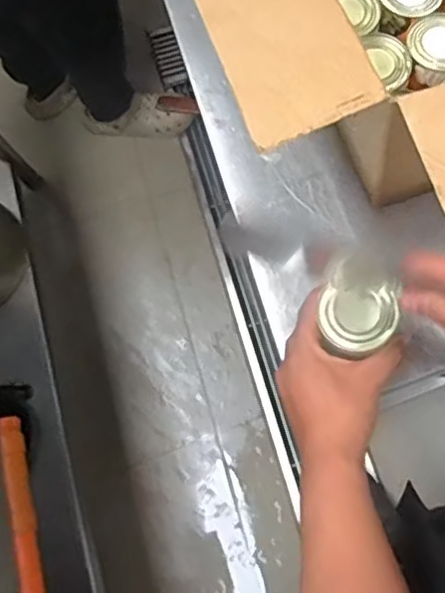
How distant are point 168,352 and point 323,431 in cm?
101.3

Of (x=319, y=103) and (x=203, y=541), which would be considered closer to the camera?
(x=319, y=103)

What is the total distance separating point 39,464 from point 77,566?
0.194 meters

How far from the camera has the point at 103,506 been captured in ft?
4.606

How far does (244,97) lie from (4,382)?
0.990 m

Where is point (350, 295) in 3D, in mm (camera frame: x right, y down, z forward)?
(113, -2, 559)

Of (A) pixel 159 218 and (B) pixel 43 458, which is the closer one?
(B) pixel 43 458

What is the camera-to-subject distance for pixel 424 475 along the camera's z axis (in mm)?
1412

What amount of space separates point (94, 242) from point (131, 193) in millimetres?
147

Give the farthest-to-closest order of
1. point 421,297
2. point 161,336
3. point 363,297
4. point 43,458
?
point 161,336 > point 43,458 > point 363,297 > point 421,297

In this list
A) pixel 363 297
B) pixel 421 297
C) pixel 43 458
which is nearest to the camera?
pixel 421 297

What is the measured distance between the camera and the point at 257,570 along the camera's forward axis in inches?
54.69

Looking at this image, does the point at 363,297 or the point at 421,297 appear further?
the point at 363,297

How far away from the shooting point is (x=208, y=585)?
4.576ft

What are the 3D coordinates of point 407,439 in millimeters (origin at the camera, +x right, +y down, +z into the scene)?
(408, 308, 1420)

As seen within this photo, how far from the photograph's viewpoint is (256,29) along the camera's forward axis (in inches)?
20.36

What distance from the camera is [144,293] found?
1.578 metres

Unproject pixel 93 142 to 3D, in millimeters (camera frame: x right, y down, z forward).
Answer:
(-320, -397, 1674)

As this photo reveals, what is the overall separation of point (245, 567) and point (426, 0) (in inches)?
45.48

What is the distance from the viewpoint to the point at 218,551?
1409 mm

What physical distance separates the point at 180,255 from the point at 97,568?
65.9 centimetres

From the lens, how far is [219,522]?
1.424m

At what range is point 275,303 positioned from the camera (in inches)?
27.41
